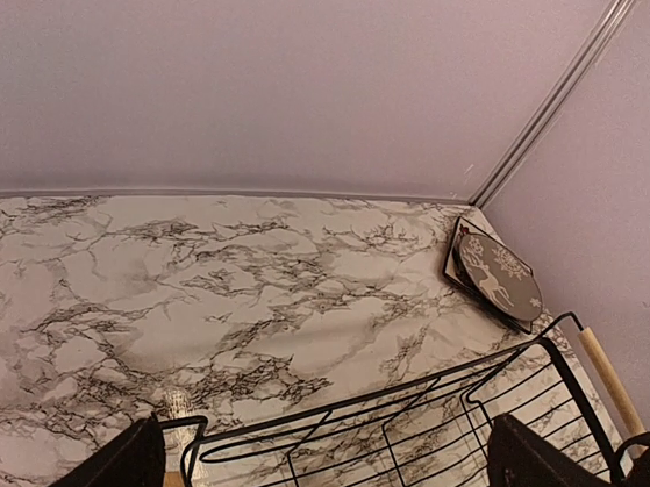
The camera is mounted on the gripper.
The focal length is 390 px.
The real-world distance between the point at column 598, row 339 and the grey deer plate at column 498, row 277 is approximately 28.0 cm.
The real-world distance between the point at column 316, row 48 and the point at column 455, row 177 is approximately 47.7 cm.
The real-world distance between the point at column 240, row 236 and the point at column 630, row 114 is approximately 77.2 cm.
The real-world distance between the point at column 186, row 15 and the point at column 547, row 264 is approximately 83.5 cm.
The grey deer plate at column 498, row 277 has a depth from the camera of 70.1 cm.
